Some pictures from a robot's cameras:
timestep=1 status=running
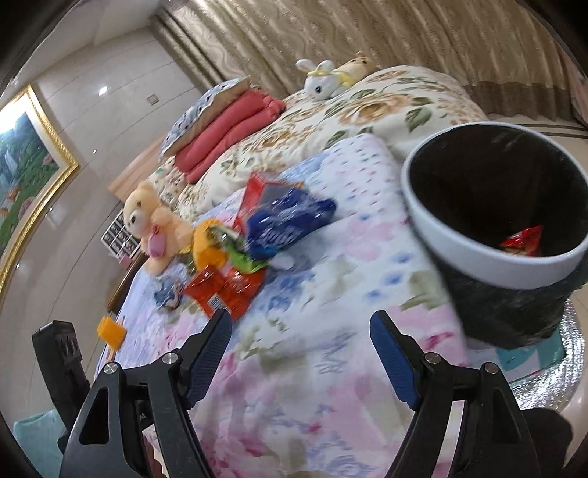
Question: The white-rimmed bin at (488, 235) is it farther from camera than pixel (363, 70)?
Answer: No.

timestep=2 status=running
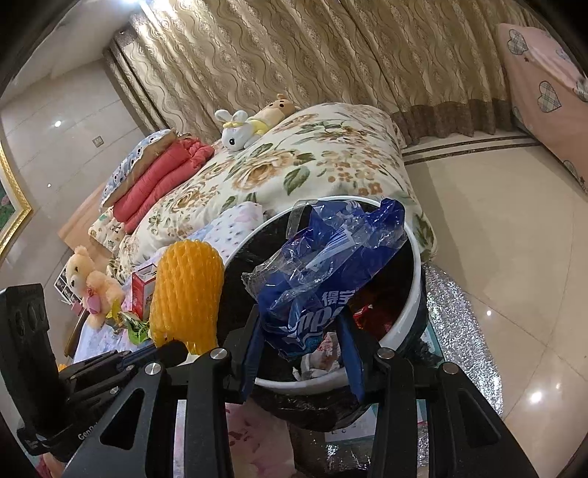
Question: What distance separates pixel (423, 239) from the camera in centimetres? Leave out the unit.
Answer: 40.3

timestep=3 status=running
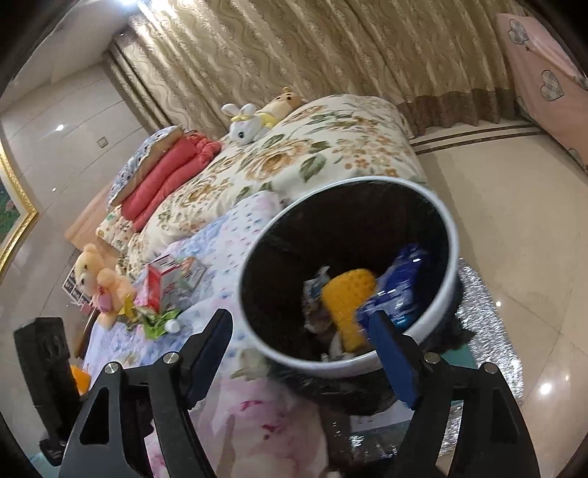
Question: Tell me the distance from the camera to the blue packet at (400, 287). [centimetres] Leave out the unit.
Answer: 17.0

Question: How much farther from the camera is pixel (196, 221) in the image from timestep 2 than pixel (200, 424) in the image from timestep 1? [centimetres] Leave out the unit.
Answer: 42.9

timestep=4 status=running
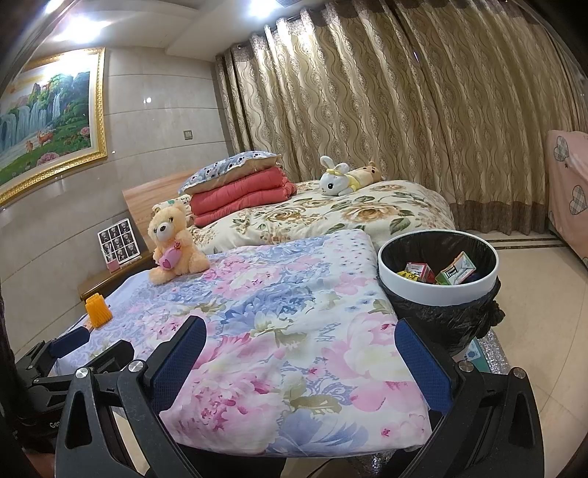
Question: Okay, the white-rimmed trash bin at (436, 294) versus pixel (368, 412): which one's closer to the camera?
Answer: pixel (368, 412)

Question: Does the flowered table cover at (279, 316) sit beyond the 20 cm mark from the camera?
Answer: Yes.

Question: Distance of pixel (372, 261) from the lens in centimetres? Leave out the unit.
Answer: 40.9

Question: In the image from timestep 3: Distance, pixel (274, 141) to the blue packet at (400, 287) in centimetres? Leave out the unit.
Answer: 52.6

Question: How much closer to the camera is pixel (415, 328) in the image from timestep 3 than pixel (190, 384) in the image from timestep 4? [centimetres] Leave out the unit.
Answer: 10.2

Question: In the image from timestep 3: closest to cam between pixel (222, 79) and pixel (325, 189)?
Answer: pixel (325, 189)

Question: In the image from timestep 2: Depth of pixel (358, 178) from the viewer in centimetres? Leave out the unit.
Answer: 39.7

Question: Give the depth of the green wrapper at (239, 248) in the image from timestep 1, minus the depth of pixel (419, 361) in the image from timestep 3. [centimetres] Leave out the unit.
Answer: 19.7

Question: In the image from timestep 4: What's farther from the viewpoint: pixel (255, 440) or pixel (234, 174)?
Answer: pixel (234, 174)

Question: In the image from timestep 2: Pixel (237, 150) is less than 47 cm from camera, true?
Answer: No.

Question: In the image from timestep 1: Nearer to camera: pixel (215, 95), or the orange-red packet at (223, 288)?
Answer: orange-red packet at (223, 288)

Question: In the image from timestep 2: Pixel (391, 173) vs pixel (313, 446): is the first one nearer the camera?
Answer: No.

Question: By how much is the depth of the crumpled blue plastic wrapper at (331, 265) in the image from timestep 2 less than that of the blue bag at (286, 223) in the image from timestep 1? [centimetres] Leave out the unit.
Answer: 11.9

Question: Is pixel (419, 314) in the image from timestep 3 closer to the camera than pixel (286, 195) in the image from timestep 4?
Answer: Yes.

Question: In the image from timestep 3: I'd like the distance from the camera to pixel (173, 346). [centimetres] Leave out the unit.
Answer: 25.9

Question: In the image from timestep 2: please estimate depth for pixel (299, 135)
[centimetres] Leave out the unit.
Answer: 55.2

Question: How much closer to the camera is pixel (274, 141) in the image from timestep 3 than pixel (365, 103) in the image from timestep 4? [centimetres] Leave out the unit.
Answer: 78.5

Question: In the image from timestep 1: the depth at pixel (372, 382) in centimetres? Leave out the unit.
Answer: 12.2

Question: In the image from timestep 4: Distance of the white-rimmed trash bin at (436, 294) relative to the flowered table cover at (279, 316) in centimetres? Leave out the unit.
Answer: 21.4

